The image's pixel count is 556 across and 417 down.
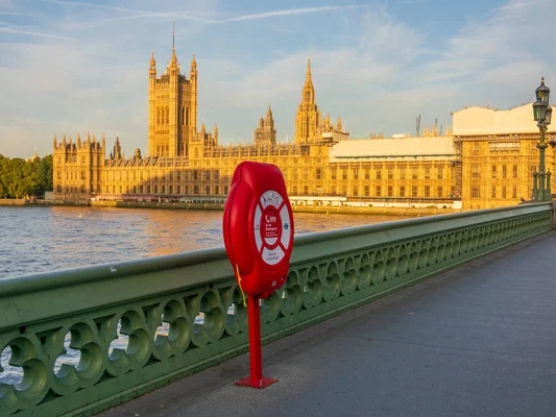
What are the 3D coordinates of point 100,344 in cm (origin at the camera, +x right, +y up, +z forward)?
(-90, -69, 344)

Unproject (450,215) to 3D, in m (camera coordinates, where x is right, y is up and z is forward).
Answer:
(2.22, -0.09, 8.77)

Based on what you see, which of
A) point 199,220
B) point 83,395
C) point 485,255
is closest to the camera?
point 83,395

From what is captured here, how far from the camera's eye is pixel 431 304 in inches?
252

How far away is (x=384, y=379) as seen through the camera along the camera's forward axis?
397 centimetres

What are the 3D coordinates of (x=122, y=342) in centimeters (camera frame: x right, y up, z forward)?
(-220, -189, 958)

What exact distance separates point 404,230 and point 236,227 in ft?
13.0

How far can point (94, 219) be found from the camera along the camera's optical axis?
7745 cm

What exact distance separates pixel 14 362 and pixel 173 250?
3813cm

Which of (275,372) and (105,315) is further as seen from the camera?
(275,372)

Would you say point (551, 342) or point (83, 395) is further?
point (551, 342)

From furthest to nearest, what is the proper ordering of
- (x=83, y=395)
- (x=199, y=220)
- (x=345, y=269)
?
1. (x=199, y=220)
2. (x=345, y=269)
3. (x=83, y=395)

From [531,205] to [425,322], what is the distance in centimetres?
1000

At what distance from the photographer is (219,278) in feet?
14.1

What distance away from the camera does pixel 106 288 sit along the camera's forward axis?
349cm

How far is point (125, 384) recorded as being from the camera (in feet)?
11.8

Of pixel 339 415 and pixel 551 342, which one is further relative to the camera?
pixel 551 342

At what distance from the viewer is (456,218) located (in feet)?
29.8

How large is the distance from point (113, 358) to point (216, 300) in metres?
0.92

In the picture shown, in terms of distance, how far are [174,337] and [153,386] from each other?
0.36m

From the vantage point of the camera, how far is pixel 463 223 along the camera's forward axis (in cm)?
942

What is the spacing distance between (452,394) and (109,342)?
6.15 ft

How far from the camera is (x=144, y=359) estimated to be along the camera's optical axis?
3.71 m
